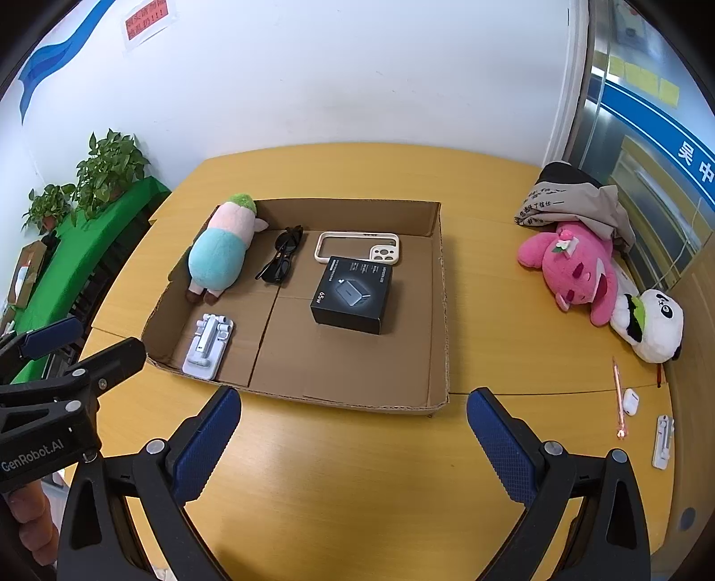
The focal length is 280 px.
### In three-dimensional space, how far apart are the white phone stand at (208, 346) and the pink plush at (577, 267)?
0.612 m.

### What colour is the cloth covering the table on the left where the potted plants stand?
The cloth under the plants is green.

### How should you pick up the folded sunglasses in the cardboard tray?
Gently by the frame, without touching the lenses.

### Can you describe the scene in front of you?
I'm looking at a wooden table with a shallow cardboard tray on it holding several items, including a soft toy and a small box. More plush toys and some cloth sit on the right side of the table, next to a glass partition. Potted plants stand on another table to the left, and the wall behind is white.

